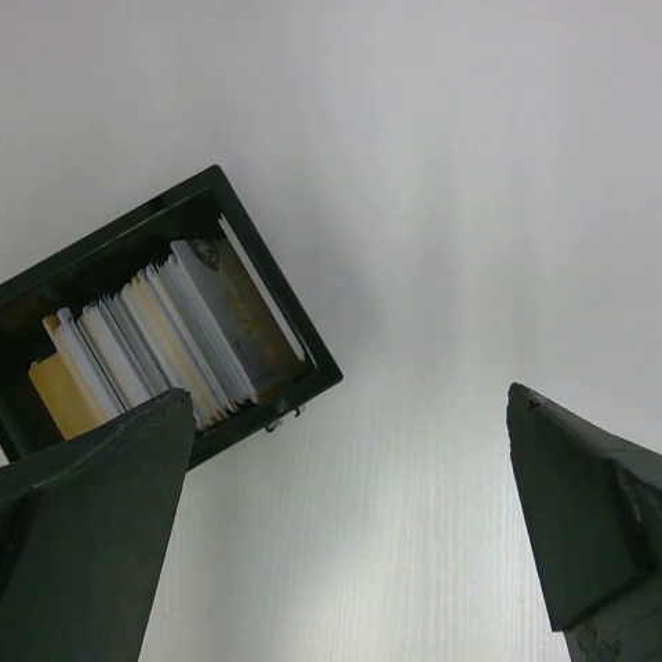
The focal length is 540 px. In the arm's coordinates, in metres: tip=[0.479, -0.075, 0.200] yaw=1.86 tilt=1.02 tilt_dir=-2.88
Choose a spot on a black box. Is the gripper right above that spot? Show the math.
Black box: pixel (0, 337)
Spot straight below the gripper: (339, 406)
Gap right in the picture ~ -0.176 m
Gap up in the picture ~ 0.035 m
Picture right, in the arm's axes = (cos(yaw), sin(yaw)) = (cos(1.86), sin(1.86)) = (-0.285, 0.958)
Picture up, in the arm's axes = (-sin(yaw), cos(yaw)) = (-0.958, -0.285)
Move = gap right * picture right + gap up * picture up = -0.176 * (-0.285, 0.958) + 0.035 * (-0.958, -0.285) = (0.017, -0.179) m
New position = tip + move = (0.479, -0.075) + (0.017, -0.179) = (0.496, -0.254) m
Length of the move = sqrt(0.017**2 + (-0.179)**2) = 0.180 m
Lined up (within 0.02 m)? 0.180 >= 0.02, so no
